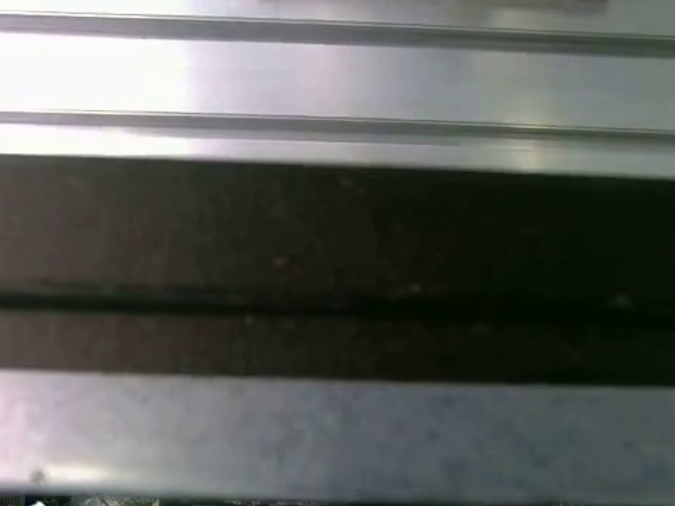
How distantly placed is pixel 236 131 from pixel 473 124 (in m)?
0.095

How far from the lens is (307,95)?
0.223m

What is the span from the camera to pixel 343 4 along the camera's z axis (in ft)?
0.743

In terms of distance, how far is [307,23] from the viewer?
0.740ft

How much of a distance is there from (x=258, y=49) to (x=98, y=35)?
0.209 feet

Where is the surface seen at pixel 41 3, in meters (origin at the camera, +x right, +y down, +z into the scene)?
(-0.117, -0.099, 0.224)

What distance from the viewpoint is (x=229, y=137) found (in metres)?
0.223

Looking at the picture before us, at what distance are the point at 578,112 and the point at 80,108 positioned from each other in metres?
0.199

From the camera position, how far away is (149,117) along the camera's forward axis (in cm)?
22.1

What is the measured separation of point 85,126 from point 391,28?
0.419ft

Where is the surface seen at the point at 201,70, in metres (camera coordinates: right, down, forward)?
(-0.054, -0.072, 0.223)

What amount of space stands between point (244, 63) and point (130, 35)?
47mm

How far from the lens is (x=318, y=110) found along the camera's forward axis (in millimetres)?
222

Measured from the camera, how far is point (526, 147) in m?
0.224

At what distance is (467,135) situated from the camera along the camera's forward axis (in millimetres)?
225

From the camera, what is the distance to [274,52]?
0.225 metres

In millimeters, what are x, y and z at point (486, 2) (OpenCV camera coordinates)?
(61, -102, 229)

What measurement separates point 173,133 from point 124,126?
0.019 m
